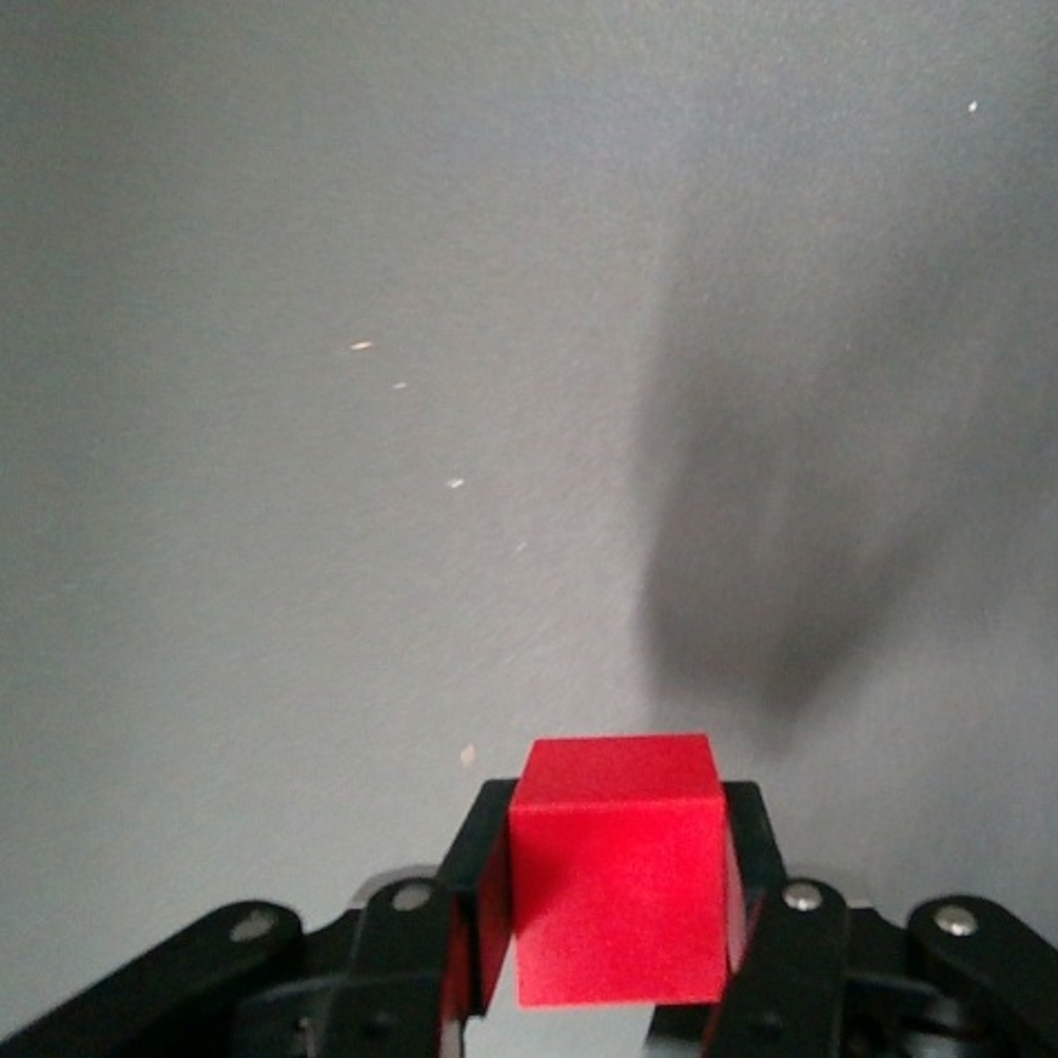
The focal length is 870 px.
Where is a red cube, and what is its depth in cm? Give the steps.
Position in the image: (618, 872)
Edge pixels: (618, 738), (627, 1003)
Apparent size = √((627 - 618)² + (1003 - 738)²) = 265 px
Actual size ≈ 4.5 cm
Distance from the camera = focal length · actual size / apparent size = 870 · 4.5 / 265 = 14.8 cm
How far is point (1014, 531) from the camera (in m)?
0.17
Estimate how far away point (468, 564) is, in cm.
19.9
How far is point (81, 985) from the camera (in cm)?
25.9
